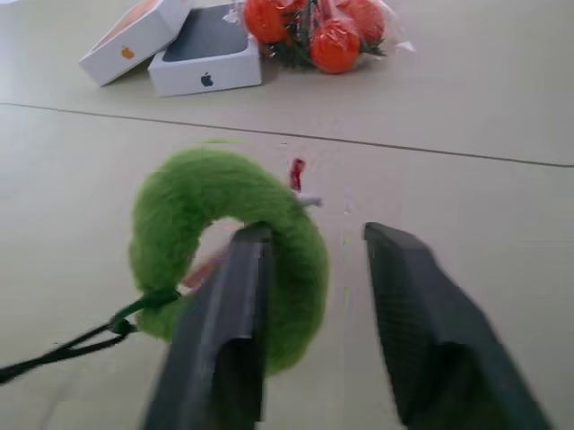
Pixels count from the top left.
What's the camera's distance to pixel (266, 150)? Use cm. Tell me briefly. Roughly 23.2 cm from the viewpoint.
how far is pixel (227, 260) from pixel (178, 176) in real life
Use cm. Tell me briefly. roughly 3.2 cm
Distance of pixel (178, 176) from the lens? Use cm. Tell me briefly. Maybe 9.7 cm.
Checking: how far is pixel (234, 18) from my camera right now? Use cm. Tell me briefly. Looks like 35.3 cm.
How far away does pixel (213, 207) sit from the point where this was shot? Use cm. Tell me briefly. It's 9.9 cm away.
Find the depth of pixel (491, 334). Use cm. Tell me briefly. It's about 6.2 cm away.
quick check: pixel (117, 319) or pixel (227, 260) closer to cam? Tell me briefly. That would be pixel (227, 260).
